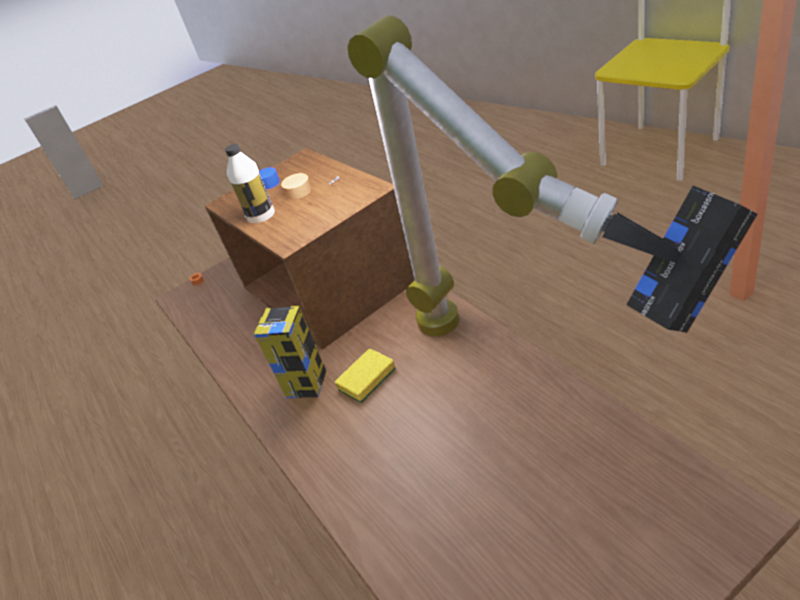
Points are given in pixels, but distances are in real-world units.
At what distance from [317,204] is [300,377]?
1.256 feet

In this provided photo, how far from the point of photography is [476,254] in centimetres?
290.5

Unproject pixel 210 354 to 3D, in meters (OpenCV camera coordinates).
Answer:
(-0.443, 0.127, 1.545)

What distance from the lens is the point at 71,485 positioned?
2407mm

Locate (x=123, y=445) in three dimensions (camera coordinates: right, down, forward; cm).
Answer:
(-104.7, 55.1, 250.2)

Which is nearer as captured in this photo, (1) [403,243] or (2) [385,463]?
(2) [385,463]

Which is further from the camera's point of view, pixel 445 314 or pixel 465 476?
pixel 445 314

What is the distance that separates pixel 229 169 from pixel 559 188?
717 millimetres

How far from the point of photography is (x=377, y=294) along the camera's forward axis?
4.955ft

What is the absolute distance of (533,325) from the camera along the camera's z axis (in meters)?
2.490

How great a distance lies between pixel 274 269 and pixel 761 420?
1492 mm

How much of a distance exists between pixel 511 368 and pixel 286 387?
457mm

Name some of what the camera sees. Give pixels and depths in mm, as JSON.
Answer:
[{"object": "cap", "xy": [269, 177], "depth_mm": 1535}, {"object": "box", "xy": [699, 263], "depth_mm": 911}]

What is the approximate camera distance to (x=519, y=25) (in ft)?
11.656

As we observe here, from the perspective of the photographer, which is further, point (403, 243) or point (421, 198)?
point (403, 243)

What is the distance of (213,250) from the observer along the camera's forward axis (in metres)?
3.445

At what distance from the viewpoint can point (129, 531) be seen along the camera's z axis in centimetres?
218.9

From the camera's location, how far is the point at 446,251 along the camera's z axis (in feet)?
9.752
